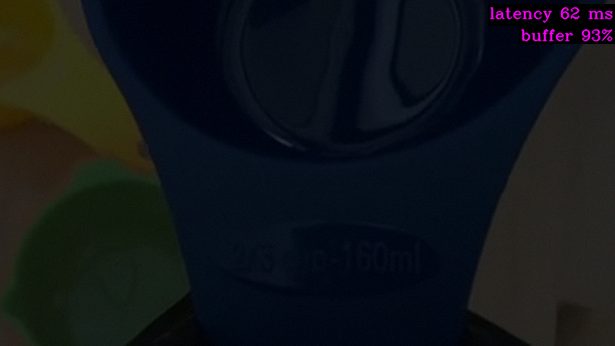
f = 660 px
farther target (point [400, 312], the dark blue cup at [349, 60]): The dark blue cup at [349, 60]
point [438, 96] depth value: 11.3 cm
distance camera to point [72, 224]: 24.3 cm
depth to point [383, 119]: 11.3 cm
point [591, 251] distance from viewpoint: 34.0 cm
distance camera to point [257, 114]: 11.4 cm
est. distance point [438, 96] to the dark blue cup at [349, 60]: 1.6 cm
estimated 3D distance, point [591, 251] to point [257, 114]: 27.6 cm
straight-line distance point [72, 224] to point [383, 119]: 16.8 cm
